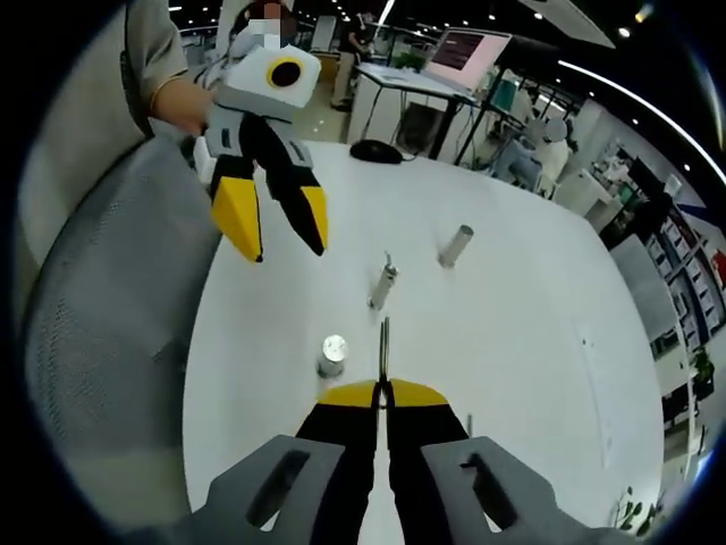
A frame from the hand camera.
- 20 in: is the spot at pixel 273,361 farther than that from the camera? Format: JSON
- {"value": false}
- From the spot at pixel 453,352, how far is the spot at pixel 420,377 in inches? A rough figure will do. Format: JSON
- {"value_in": 2}
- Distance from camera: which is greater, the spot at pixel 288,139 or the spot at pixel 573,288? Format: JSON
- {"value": "spot at pixel 573,288"}
